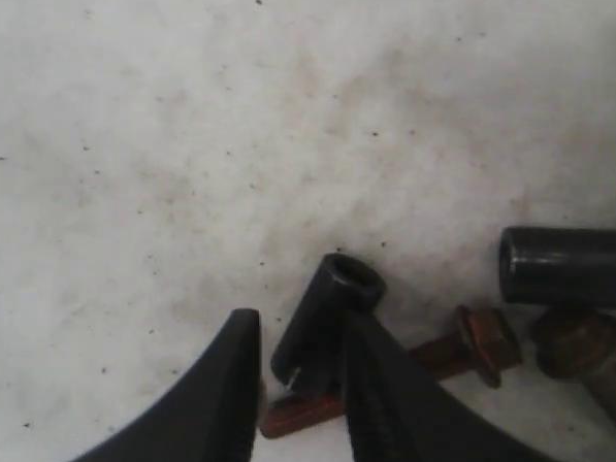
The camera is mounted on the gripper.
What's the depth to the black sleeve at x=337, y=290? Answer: About 119 mm.
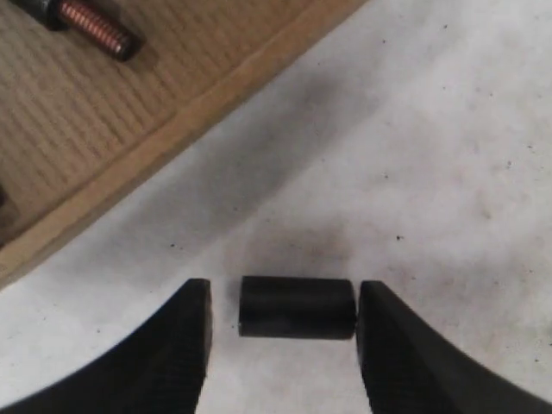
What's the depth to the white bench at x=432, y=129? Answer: About 144 mm.
